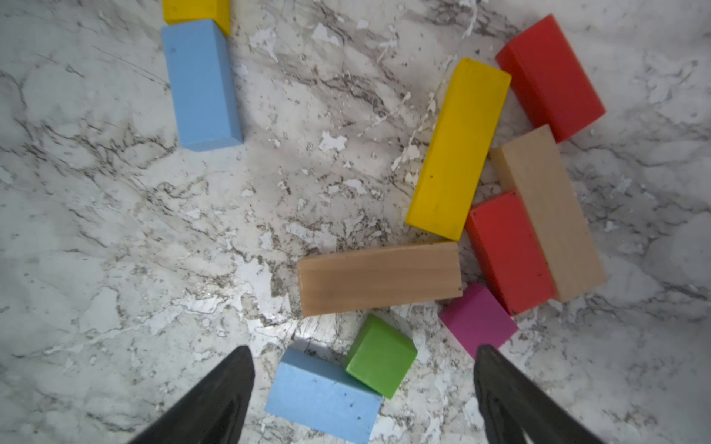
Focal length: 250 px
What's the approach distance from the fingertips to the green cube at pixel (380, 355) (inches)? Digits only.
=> 1.2
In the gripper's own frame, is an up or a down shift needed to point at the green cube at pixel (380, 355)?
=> down
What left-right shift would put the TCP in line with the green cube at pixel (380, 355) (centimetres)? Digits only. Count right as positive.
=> 1.2
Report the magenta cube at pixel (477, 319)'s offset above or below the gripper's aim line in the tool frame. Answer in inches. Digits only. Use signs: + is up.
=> -0.8
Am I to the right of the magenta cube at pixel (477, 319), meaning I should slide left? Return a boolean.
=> False
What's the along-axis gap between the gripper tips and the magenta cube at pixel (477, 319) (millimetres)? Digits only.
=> 39
